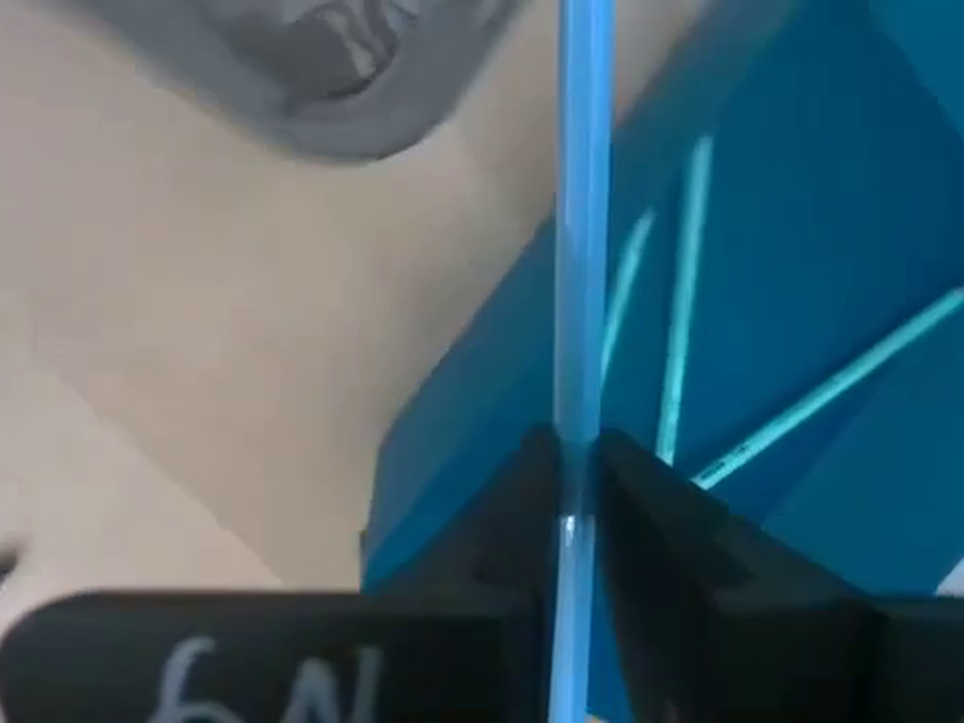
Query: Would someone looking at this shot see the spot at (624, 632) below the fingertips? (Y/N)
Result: Y.
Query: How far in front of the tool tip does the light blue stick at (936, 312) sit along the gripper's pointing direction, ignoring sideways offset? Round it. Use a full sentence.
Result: The light blue stick at (936, 312) lies ahead of the gripper tips, along the gripper axis, by 0.17 m.
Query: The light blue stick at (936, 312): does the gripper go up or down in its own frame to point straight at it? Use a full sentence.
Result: In the tool frame, the vertical direction toward the light blue stick at (936, 312) is down.
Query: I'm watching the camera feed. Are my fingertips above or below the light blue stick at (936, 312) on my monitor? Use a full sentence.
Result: The fingertips appear below the light blue stick at (936, 312) in the picture.
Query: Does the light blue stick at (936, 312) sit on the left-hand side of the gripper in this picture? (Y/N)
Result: N
